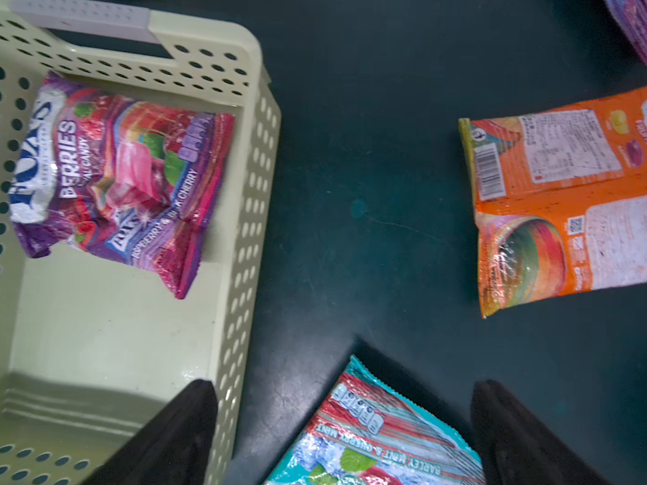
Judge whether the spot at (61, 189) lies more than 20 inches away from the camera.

no

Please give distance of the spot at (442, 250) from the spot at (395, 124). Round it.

4 inches

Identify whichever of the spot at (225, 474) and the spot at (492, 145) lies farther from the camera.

the spot at (225, 474)

